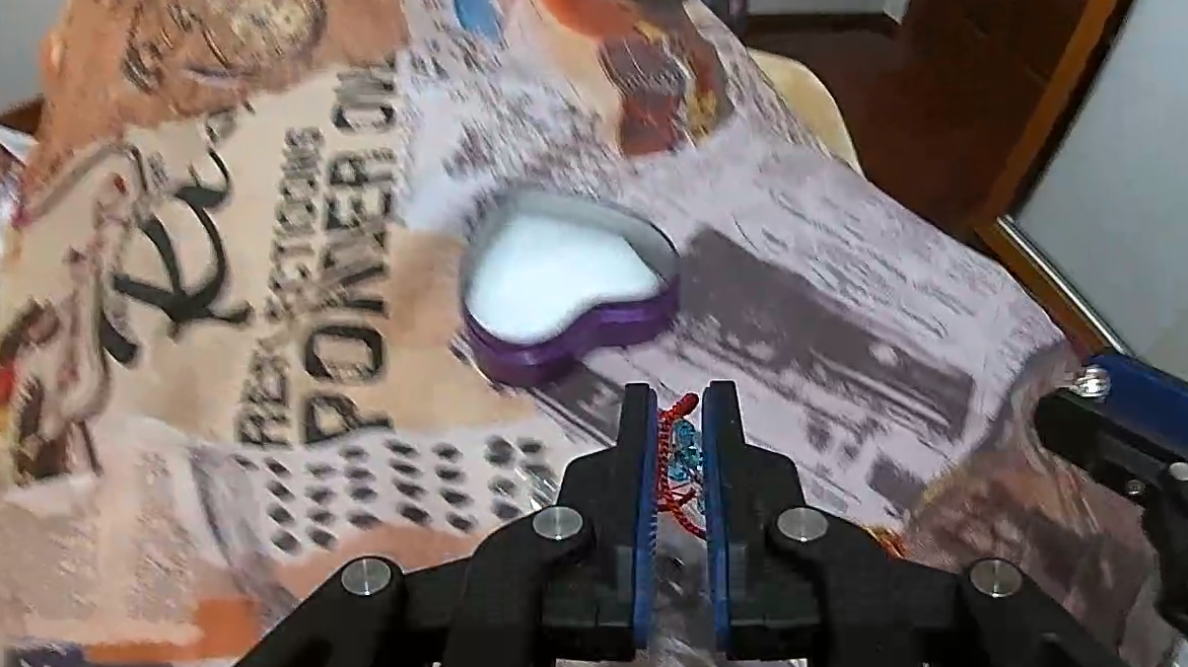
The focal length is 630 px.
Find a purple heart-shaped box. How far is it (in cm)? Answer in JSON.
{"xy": [571, 293], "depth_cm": 27.4}
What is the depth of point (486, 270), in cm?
28.0
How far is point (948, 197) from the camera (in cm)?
151.9
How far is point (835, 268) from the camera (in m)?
0.337
